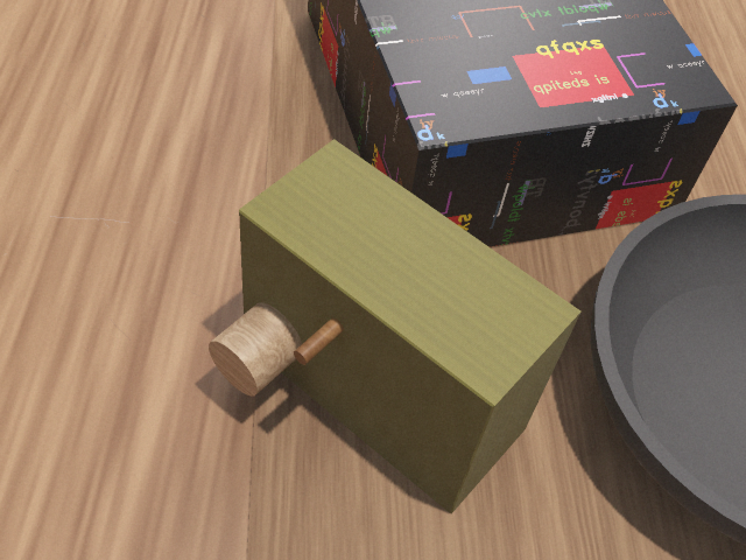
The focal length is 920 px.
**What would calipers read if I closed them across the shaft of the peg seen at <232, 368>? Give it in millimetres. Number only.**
21

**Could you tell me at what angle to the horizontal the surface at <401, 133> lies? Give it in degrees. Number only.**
90

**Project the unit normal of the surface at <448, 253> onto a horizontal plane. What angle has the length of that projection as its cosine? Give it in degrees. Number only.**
90

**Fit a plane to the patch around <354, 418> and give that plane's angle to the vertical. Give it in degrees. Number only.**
0

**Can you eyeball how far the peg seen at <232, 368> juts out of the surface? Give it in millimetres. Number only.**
20

